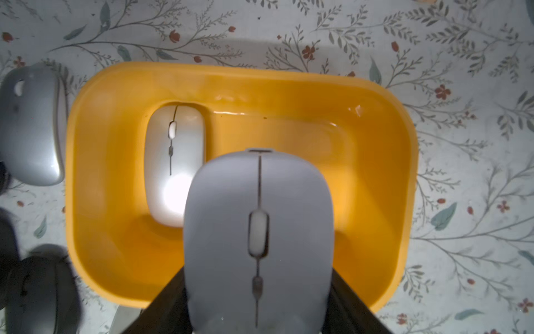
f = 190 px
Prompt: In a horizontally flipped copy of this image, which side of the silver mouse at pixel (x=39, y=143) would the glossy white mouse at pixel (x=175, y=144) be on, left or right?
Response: Left.

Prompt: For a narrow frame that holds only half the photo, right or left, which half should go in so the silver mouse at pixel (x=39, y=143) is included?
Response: Left.

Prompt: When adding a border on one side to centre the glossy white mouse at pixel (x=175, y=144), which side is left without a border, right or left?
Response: Right.

